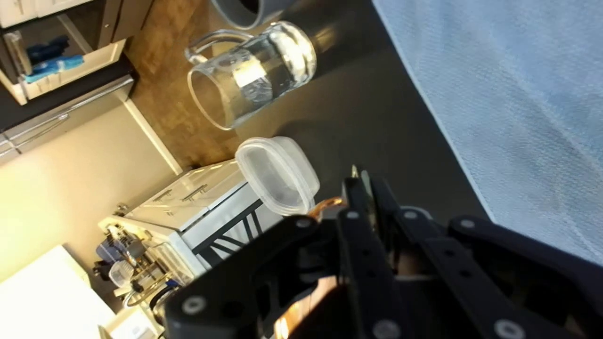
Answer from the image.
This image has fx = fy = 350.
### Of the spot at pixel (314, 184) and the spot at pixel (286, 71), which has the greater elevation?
The spot at pixel (286, 71).

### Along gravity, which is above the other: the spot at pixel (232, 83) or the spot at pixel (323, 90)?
The spot at pixel (232, 83).

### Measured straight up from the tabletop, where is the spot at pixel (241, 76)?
10.6 centimetres.

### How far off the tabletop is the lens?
33.6 centimetres.

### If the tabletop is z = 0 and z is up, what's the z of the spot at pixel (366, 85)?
0.0 centimetres.

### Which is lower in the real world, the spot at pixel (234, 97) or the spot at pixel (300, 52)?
The spot at pixel (300, 52).

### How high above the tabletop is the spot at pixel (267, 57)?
6.2 centimetres.

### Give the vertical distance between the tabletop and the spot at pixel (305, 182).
3.5 centimetres.

